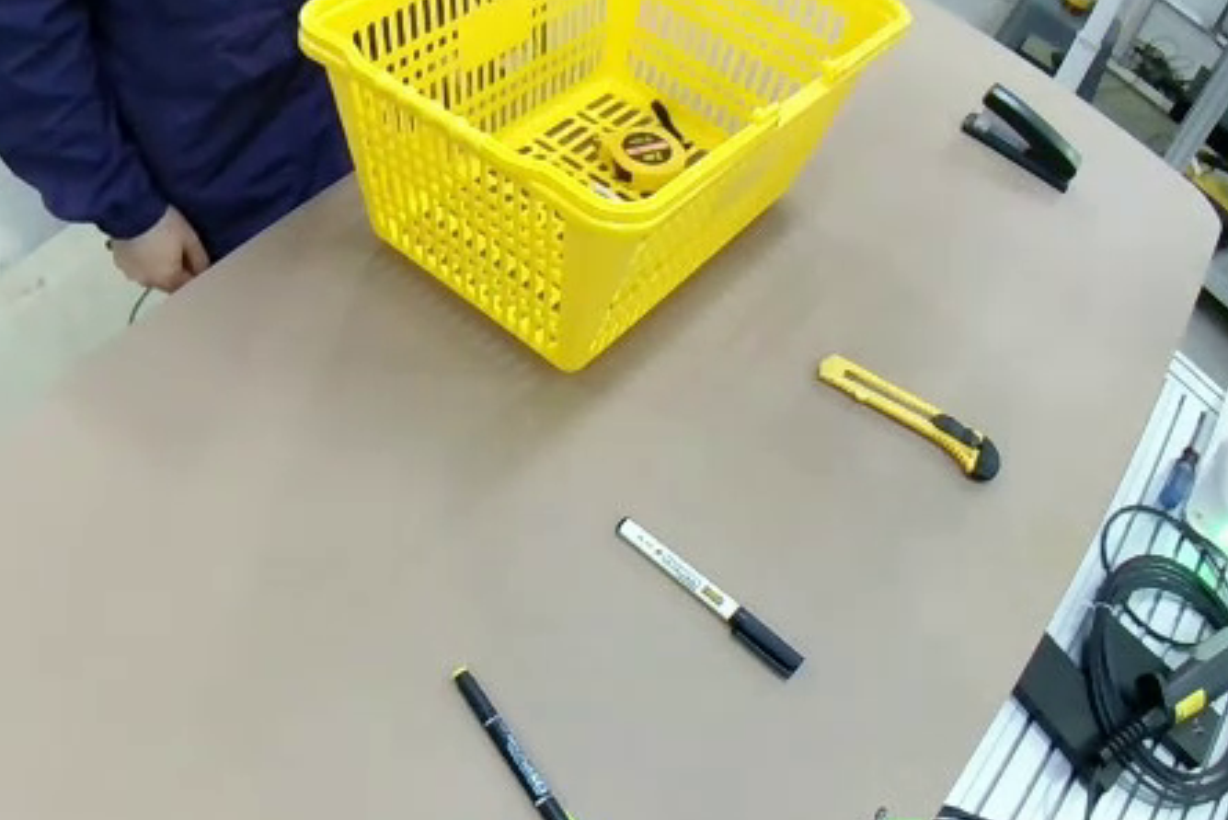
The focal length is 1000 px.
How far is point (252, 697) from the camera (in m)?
0.536
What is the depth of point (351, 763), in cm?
52.5
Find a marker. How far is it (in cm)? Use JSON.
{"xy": [740, 622], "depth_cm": 57.6}
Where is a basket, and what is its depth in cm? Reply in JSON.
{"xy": [489, 62], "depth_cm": 66.7}
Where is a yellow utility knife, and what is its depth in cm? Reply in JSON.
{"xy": [969, 448], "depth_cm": 64.7}
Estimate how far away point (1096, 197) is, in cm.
82.4
